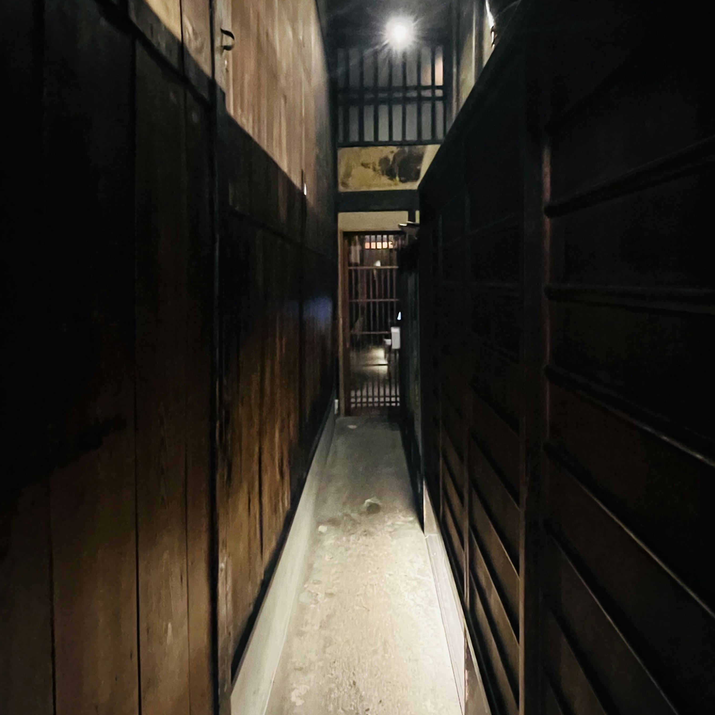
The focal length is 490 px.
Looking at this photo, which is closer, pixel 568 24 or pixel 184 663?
pixel 568 24

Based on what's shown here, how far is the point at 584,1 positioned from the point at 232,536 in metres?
2.27

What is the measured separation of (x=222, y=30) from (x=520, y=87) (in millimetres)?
1191

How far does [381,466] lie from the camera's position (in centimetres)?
655

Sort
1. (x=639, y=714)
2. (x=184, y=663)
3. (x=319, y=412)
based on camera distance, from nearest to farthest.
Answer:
1. (x=639, y=714)
2. (x=184, y=663)
3. (x=319, y=412)

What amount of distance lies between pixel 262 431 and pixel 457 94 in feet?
20.1

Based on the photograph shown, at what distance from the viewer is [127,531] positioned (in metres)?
1.28

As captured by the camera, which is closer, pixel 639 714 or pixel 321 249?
pixel 639 714

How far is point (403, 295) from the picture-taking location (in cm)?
657

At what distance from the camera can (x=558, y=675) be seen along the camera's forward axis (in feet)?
5.10

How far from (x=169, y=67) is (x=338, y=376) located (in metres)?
7.50

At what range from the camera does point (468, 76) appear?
580 centimetres

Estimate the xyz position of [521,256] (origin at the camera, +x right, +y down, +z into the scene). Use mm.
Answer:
(550, -341, 1599)

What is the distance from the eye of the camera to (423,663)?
10.5 feet

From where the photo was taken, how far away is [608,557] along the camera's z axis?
47.1 inches

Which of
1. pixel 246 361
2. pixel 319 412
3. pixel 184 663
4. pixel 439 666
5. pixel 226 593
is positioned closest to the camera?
pixel 184 663

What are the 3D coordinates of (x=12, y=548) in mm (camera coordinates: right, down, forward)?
(-564, 308, 868)

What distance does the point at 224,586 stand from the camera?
2.04m

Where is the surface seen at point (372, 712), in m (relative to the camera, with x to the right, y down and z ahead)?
(0.09, 1.92, 2.88)

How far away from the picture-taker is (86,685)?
1.11 meters

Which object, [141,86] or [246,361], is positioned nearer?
[141,86]

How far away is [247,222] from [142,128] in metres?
1.16

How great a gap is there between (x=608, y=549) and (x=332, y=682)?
2481 millimetres
